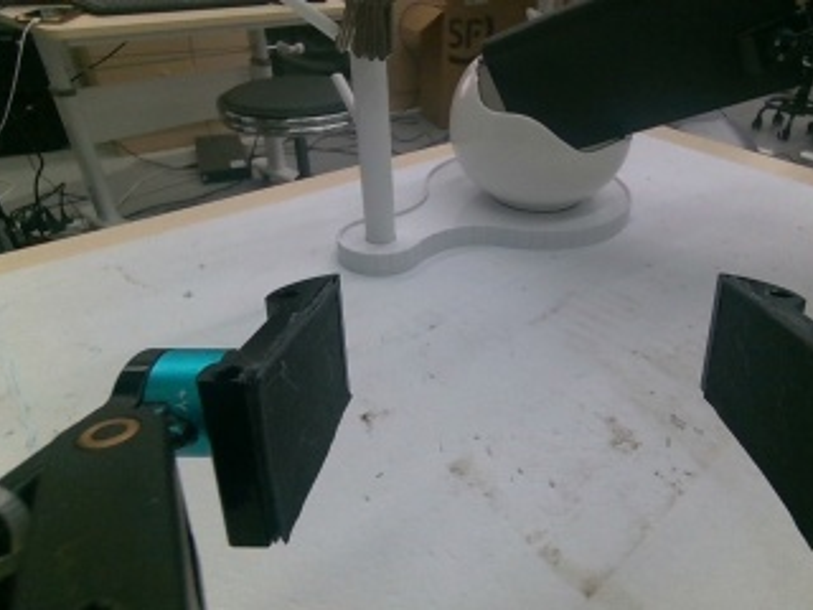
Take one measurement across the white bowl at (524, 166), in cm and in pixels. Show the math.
True size ≈ 11.6 cm
Opposite edges: (453, 111), (599, 188)
Size in pixels = sqrt((599 - 453)^2 + (188 - 111)^2) = 165 px
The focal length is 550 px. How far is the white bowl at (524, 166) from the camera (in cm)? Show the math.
Depth = focal length * true size / size in pixels = 550 * 11.6 / 165 = 38.7 cm
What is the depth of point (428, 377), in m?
0.28
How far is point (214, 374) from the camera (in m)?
0.07
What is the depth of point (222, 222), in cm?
41.3
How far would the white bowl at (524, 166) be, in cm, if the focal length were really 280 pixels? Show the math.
Depth = focal length * true size / size in pixels = 280 * 11.6 / 165 = 19.7 cm
